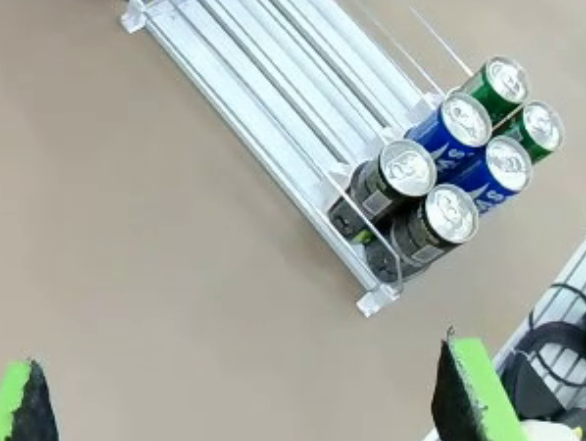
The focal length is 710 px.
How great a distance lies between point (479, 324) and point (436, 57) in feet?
1.044

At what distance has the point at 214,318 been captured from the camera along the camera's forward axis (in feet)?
1.994

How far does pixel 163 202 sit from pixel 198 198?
3.4 centimetres

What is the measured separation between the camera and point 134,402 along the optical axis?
556mm

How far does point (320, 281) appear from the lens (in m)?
0.659

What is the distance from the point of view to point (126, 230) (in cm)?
60.4

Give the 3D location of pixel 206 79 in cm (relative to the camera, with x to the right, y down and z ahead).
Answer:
(-8.3, -13.8, 68.2)

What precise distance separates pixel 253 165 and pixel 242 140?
1.10 inches

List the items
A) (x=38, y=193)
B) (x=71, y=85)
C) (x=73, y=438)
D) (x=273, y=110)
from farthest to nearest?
(x=273, y=110) > (x=71, y=85) > (x=38, y=193) > (x=73, y=438)

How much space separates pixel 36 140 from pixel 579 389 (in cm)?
76.0

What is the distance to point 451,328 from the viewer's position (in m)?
0.696

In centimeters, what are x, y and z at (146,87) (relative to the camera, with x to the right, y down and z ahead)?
(-14.0, -12.7, 66.0)

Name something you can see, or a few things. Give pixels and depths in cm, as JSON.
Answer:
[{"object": "rack", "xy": [269, 51], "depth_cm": 72.5}]

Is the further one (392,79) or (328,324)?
(392,79)

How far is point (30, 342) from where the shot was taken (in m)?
0.540

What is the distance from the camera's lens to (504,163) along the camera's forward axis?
60.1 centimetres

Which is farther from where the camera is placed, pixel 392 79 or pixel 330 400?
pixel 392 79

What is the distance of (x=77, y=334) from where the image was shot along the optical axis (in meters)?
0.558
